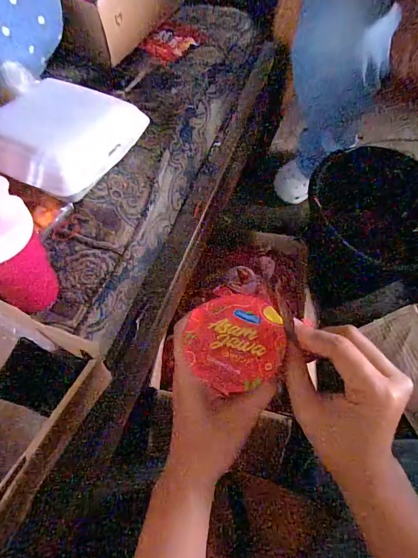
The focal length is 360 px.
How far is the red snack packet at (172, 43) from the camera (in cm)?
63.5
